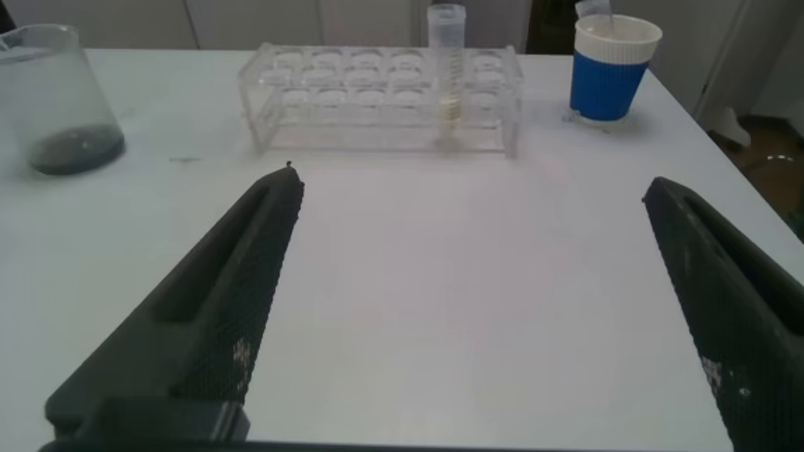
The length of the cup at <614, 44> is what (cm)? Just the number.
10
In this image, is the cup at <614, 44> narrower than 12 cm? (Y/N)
Y.
